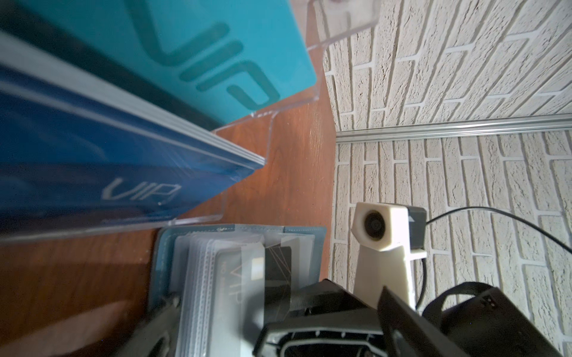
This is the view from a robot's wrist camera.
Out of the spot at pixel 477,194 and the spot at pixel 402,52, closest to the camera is the spot at pixel 402,52.
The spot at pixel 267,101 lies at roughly 70 millimeters from the camera.
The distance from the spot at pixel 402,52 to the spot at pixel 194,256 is 564 millimeters.
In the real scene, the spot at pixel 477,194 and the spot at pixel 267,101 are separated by 776 millimeters, point to point.
